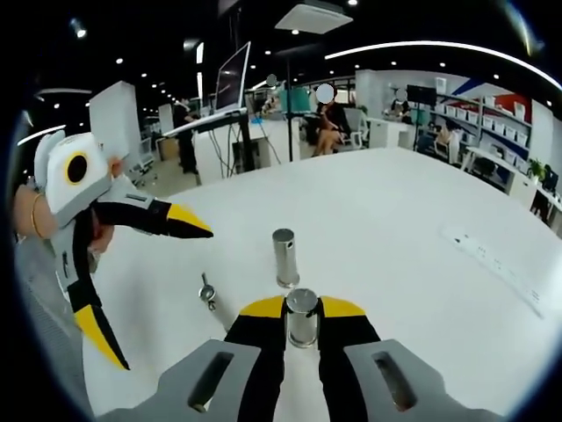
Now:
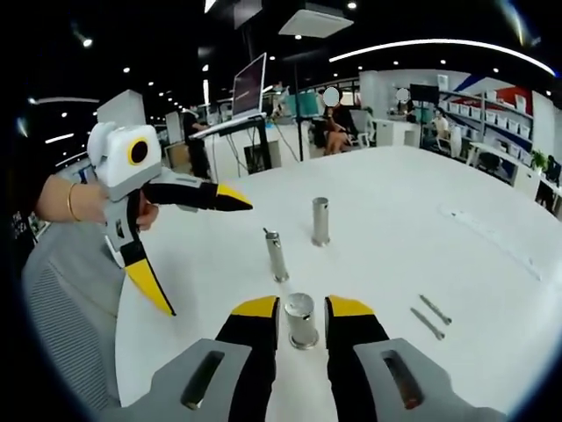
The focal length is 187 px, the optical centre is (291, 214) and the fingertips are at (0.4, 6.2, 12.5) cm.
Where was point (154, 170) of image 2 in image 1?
[99, 187]
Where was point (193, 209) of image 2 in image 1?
[147, 233]
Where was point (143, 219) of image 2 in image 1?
[96, 243]
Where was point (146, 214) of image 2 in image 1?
[99, 236]
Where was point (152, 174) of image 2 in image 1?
[98, 192]
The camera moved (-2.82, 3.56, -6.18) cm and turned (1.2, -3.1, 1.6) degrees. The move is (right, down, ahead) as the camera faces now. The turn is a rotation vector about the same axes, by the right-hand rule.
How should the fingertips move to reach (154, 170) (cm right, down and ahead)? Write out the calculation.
Same point in image 1: (99, 187)
Lens distortion: too large to triangulate
Depth ≈ 16.0 cm
Right of the camera ≈ -15.2 cm
Down from the camera ≈ -4.9 cm
Offset = (right, down, depth) - fingertips = (-15.2, -4.9, 16.0) - (0.4, 6.2, 12.5) = (-15.6, -11.1, 3.5) cm
Would the fingertips close on that exact spot? no
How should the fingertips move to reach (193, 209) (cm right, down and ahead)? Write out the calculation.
Same point in image 1: (147, 233)
Lens distortion: too large to triangulate
Depth ≈ 21.6 cm
Right of the camera ≈ -12.6 cm
Down from the camera ≈ -0.7 cm
Offset = (right, down, depth) - fingertips = (-12.6, -0.7, 21.6) - (0.4, 6.2, 12.5) = (-13.0, -6.9, 9.1) cm
Would the fingertips close on that exact spot? no
